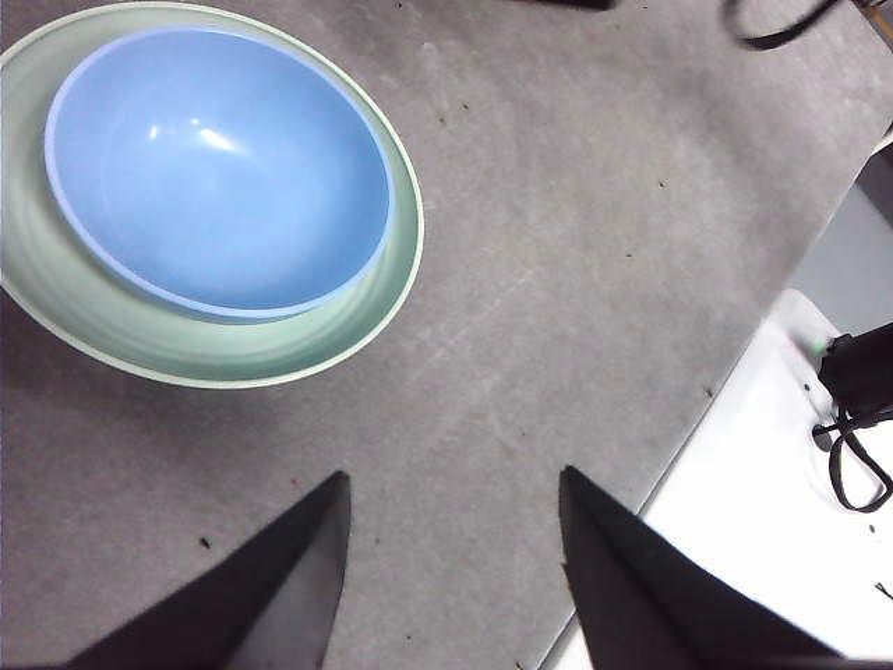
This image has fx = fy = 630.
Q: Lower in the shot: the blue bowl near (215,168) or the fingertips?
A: the fingertips
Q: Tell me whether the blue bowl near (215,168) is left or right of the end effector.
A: left
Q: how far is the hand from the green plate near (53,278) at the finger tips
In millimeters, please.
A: 226
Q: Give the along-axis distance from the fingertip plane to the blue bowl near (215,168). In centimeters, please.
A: 23.1
